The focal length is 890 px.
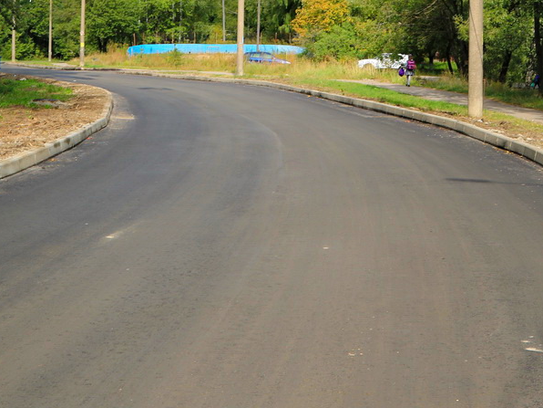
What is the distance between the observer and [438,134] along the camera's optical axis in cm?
1761

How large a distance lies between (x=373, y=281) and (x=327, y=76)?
34.5 metres

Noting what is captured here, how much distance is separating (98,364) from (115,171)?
23.8 feet

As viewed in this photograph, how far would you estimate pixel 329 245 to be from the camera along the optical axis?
7.54 m

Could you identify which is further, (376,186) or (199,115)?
(199,115)

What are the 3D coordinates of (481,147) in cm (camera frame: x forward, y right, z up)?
(1556, 362, 98)

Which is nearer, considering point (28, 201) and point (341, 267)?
point (341, 267)

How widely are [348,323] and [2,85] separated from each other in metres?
23.8

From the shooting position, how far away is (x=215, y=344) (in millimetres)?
5004

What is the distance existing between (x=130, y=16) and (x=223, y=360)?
72.6 m

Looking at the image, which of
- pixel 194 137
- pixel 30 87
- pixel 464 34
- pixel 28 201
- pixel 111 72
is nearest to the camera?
pixel 28 201

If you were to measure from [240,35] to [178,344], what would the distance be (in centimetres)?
3458

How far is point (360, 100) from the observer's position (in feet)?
83.9

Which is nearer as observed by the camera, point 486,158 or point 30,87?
point 486,158

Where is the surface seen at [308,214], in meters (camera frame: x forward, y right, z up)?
(8.84, 0.36, -0.10)

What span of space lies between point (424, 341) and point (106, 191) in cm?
572

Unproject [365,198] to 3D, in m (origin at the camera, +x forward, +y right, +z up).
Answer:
(9.83, 1.03, 0.06)

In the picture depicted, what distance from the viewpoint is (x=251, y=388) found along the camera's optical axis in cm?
440

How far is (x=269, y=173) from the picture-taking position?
37.8ft

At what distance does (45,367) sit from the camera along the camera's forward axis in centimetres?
462

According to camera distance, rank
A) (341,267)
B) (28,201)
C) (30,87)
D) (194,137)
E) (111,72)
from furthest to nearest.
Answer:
(111,72), (30,87), (194,137), (28,201), (341,267)

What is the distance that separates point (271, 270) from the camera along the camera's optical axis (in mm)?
6679

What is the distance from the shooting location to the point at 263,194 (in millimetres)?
9948
